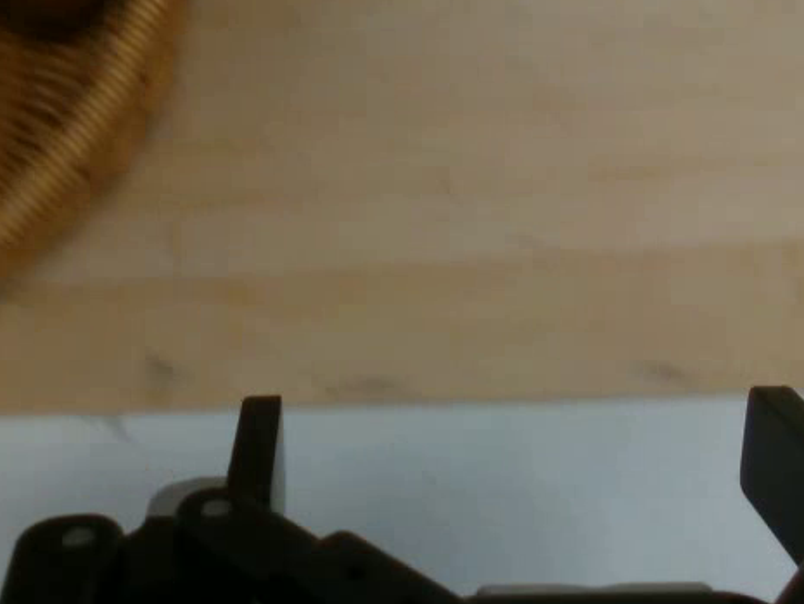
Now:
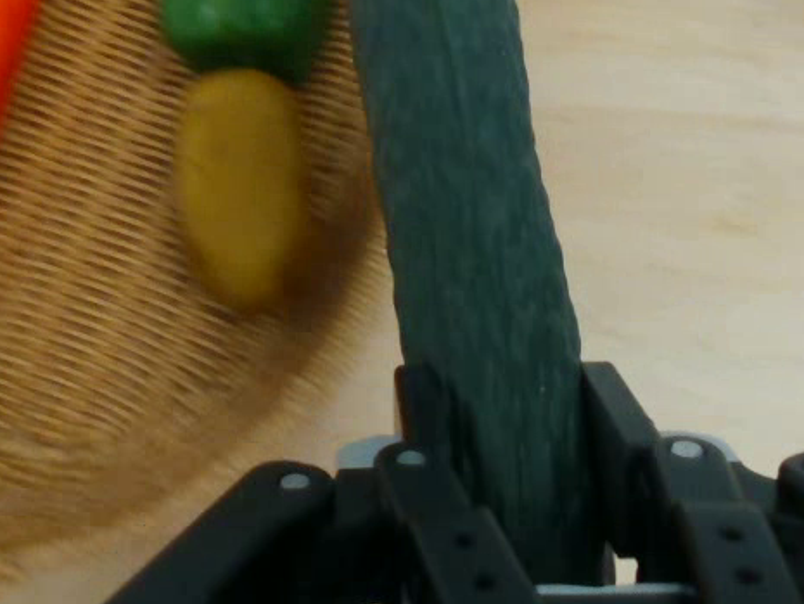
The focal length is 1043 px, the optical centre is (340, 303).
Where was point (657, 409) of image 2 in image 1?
[520, 37]
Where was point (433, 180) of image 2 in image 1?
out of view
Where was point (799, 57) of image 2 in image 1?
out of view
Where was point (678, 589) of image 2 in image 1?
on the gripper
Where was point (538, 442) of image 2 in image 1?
out of view
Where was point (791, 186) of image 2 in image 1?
out of view
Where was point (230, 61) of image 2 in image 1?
out of view
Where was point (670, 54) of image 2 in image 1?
out of view
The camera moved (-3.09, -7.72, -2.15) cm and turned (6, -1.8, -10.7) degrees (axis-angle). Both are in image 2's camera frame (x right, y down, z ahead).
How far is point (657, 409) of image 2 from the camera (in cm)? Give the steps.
Same point in image 1: (520, 37)
Lens distortion: small
Corrected for the turn = (520, 37) rotated by (-6, 1.8, 10.7) degrees = (586, 189)
Disparity in y = 189 - 409 = -220 px
Pixels from centre = 189 - 303 = -114 px
Depth = (focal length × move down - pixels from centre × move ahead) / disparity = (1043 × (-7.72) - (-114) × (-2.15)) / (-220) = (-8051.96 - 245.1) / (-220) = -8297.06 / (-220) = 37.7 cm
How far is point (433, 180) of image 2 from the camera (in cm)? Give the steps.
Same point in image 1: out of view, so can't triangulate
Depth ≈ 19.3 cm
